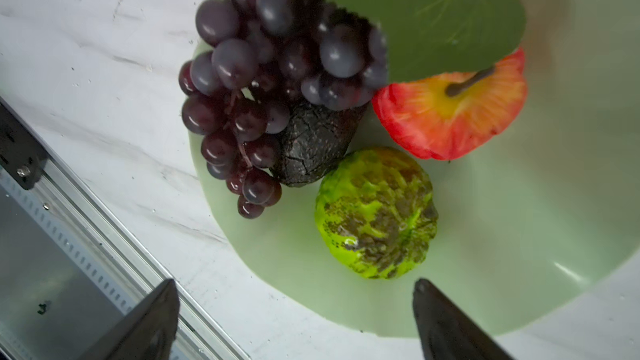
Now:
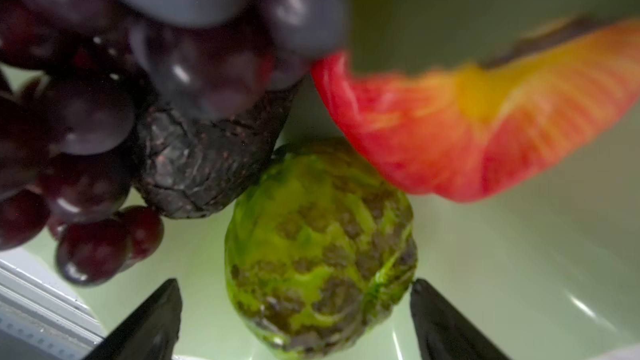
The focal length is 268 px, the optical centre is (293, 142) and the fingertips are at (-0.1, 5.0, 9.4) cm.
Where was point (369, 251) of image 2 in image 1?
[403, 198]
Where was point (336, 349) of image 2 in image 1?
[381, 264]
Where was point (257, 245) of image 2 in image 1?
[340, 189]
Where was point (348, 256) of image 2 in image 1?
[391, 198]
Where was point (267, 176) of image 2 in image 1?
[343, 161]
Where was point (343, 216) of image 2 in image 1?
[388, 178]
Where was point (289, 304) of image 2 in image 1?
[357, 220]
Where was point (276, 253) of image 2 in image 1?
[351, 193]
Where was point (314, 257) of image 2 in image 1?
[371, 196]
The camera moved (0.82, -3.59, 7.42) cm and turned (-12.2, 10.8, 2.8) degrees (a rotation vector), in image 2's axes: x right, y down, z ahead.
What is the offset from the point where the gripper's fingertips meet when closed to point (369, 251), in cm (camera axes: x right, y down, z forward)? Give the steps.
In image 1: (403, 198)
Lens distortion: small
With the camera's turn undone = (403, 198) rotated by (12.2, -10.8, -2.8) degrees = (347, 135)
Disparity in y = 135 - 251 = -116 px
Pixels from centre = 135 - 142 = -7 px
Depth = (focal length · move down - pixels from centre · move ahead) / disparity = (268 · (-3.59) - (-7) · 7.42) / (-116) = (-962.12 - (-51.94)) / (-116) = -910.18 / (-116) = 7.8 cm
Right of the camera ≈ 2.2 cm
Down from the camera ≈ 3.0 cm
Offset = (right, down, depth) - fingertips = (2.2, 3.0, 7.8) - (-0.1, 5.0, 9.4) = (2.3, -2.0, -1.6) cm
Between the fingers? no
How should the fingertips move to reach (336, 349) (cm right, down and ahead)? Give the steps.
In image 1: (381, 264)
Lens distortion: small
With the camera's turn undone = (381, 264) rotated by (12.2, -10.8, -2.8) degrees = (328, 194)
Disparity in y = 194 - 349 = -155 px
Pixels from centre = 194 - 142 = 52 px
Depth = (focal length · move down - pixels from centre · move ahead) / disparity = (268 · (-3.59) - 52 · 7.42) / (-155) = (-962.12 - 385.84) / (-155) = -1347.96 / (-155) = 8.7 cm
Right of the camera ≈ 1.4 cm
Down from the camera ≈ 6.3 cm
Offset = (right, down, depth) - fingertips = (1.4, 6.3, 8.7) - (-0.1, 5.0, 9.4) = (1.5, 1.3, -0.7) cm
Between the fingers? yes
